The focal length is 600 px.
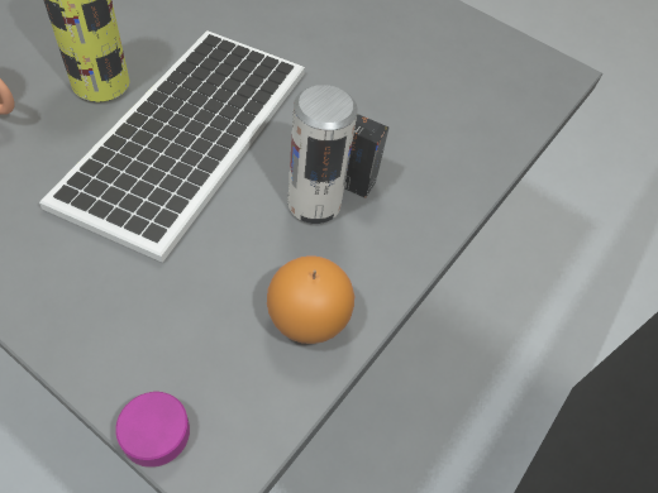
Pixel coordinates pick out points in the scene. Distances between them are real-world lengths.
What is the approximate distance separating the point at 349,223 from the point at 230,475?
0.859 ft

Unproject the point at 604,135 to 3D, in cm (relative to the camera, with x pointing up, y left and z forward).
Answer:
(31.4, -78.0, 170.5)

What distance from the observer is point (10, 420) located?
110.4 cm

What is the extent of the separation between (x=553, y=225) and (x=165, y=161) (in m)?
1.151

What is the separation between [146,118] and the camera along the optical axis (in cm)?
62.9

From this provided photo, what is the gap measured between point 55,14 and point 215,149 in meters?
0.190

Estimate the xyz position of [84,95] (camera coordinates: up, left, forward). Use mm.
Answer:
(161, 261, 647)

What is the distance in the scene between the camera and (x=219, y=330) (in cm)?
51.7

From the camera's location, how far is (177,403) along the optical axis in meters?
0.455

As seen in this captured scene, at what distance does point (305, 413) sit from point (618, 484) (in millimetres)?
383

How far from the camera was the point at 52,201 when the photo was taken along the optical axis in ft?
1.841

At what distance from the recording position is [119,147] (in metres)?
0.604

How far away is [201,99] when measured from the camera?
0.654 meters

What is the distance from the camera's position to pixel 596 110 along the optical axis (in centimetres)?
176.5

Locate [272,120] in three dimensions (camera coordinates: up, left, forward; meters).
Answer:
(0.139, 0.062, 0.669)

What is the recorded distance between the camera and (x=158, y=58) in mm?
710

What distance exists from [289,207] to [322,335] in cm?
16.0

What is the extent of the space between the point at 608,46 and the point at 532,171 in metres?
0.684
